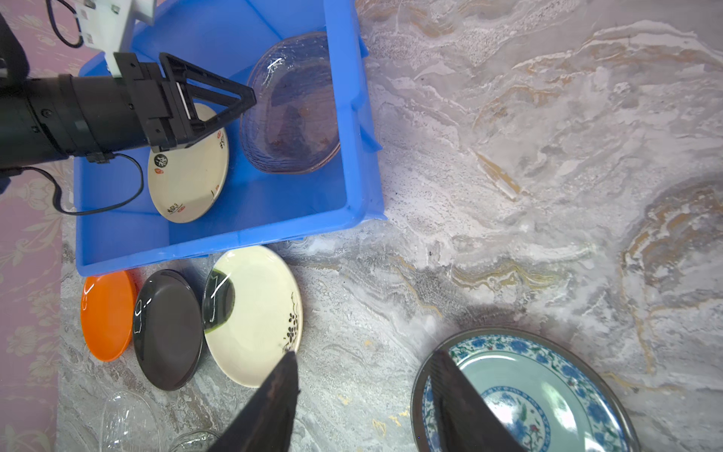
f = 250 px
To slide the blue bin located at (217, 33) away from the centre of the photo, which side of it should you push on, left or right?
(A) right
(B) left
(A)
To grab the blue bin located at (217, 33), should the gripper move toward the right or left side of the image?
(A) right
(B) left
(B)
